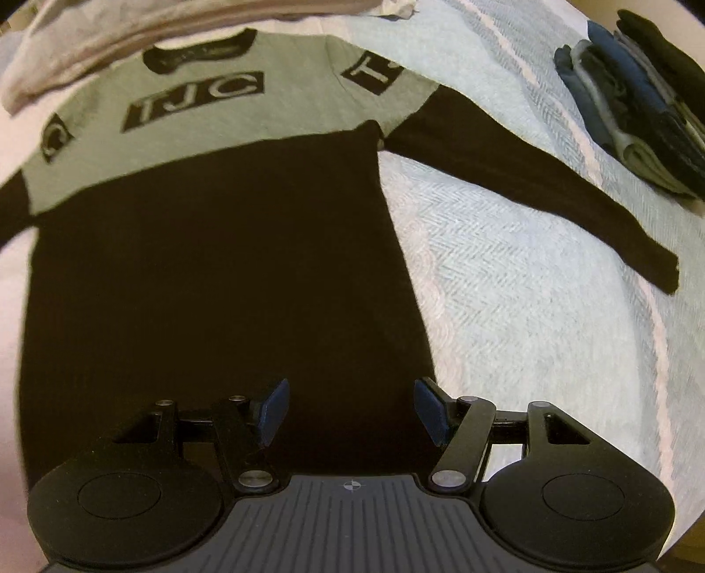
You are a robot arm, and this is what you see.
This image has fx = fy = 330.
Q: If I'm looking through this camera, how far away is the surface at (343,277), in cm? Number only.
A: 21.9
